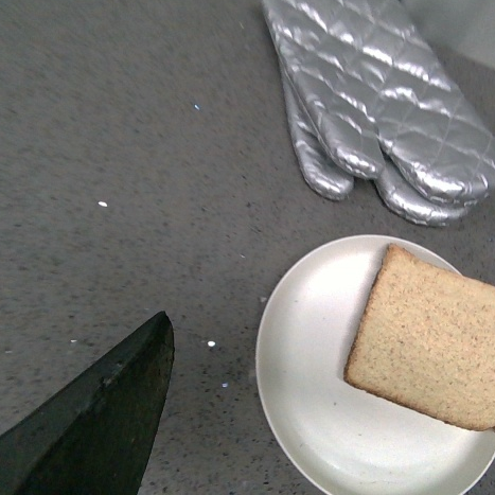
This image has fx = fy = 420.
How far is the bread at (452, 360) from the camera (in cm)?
31.1
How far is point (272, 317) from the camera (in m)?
0.29
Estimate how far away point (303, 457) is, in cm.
25.8
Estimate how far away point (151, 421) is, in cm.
8.9
